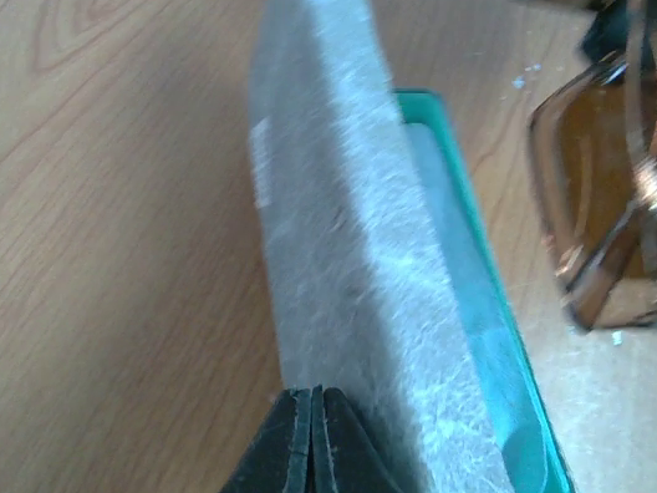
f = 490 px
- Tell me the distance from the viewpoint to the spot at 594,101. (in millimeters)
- 120 mm
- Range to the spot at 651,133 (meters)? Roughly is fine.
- 0.11 m
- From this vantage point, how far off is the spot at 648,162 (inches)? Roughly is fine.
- 4 in
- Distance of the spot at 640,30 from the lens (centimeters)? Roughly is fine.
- 11 cm
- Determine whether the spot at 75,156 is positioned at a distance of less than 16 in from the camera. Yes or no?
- Yes
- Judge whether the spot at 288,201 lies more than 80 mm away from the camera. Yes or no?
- Yes
